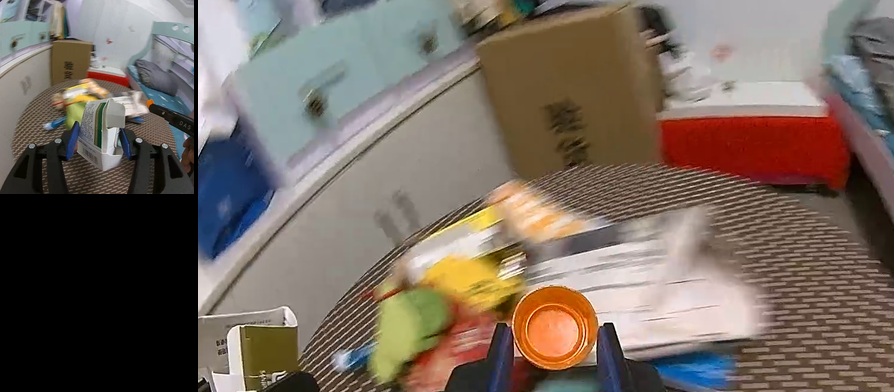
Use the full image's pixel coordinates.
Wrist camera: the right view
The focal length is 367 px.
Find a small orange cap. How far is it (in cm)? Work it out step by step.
Position in the image: (554, 334)
Edges: (544, 286), (566, 368)
Size in pixels = sqrt((566 - 544)^2 + (368 - 286)^2) = 85 px
True size: about 3.0 cm
Distance = focal length * true size / size in pixels = 367 * 3.0 / 85 = 13.0 cm
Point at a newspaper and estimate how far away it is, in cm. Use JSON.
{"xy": [661, 280], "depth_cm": 21.4}
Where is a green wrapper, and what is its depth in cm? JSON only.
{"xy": [410, 329], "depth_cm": 23.1}
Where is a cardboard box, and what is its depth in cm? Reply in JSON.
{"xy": [572, 97], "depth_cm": 97.5}
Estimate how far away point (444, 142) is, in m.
0.917
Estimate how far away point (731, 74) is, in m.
1.364
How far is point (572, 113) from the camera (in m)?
1.011
